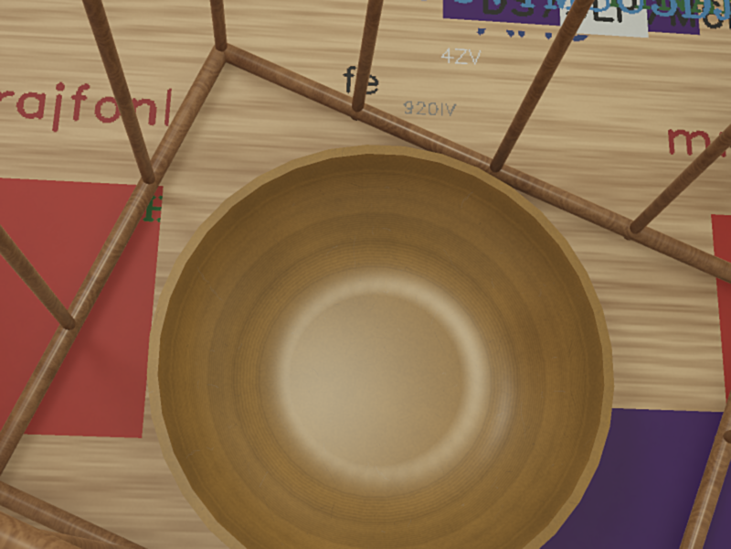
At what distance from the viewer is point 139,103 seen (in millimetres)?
343

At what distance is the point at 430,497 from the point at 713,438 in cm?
9.5

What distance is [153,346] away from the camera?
289 millimetres

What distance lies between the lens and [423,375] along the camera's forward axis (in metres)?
0.320

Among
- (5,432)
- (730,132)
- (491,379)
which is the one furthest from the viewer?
(491,379)

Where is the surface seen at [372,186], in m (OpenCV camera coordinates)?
(0.002, -0.028, 0.321)

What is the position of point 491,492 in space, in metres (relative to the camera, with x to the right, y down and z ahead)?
(0.038, 0.066, 0.305)

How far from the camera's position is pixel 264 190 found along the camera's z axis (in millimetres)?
308

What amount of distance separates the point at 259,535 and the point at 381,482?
4.3 cm

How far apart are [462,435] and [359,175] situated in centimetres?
8.7

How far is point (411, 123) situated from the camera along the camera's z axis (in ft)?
1.124

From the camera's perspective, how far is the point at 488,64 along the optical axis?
0.359 m

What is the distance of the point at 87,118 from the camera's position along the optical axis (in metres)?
0.340

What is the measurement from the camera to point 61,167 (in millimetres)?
334

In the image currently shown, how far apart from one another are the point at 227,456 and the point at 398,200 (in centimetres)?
9.6

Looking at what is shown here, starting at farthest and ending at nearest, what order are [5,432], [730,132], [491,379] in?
[491,379]
[5,432]
[730,132]

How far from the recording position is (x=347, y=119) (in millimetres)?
348

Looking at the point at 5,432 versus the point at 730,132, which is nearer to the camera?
the point at 730,132

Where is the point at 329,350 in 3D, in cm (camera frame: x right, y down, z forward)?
(-1.1, 2.4, 32.0)

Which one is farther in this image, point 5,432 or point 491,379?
point 491,379

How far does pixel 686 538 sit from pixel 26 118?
0.251 metres

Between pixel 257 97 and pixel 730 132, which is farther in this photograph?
pixel 257 97

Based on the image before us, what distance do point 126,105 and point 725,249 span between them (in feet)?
0.671
